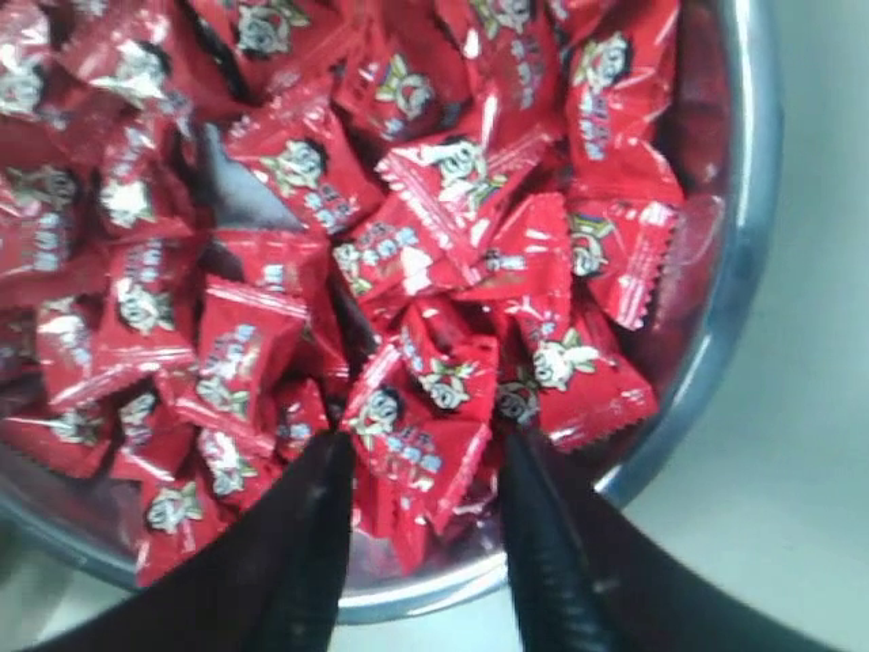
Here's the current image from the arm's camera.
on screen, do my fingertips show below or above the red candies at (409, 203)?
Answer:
Below.
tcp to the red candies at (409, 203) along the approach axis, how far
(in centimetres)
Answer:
5.3
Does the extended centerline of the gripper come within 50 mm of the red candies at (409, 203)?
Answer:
Yes.
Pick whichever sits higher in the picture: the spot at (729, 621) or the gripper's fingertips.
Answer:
The gripper's fingertips.
